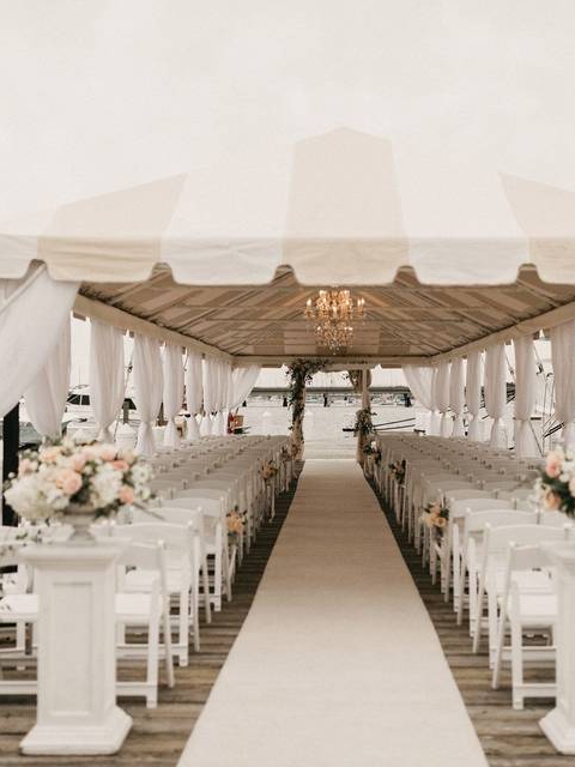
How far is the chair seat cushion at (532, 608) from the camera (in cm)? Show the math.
Edge pixels: (507, 612), (556, 612)
Physical size ≈ 26.1 cm
Apparent size = 556 − 507 = 49 px
Focal length ≈ 870 px
Depth = focal length × physical size / apparent size = 870 × 26.1 / 49 = 463.4 cm
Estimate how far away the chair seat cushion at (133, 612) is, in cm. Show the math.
Edge pixels: (116, 615), (156, 615)
Physical size ≈ 22.2 cm
Apparent size = 156 − 116 = 40 px
Depth = focal length × physical size / apparent size = 870 × 22.2 / 40 = 482.9 cm
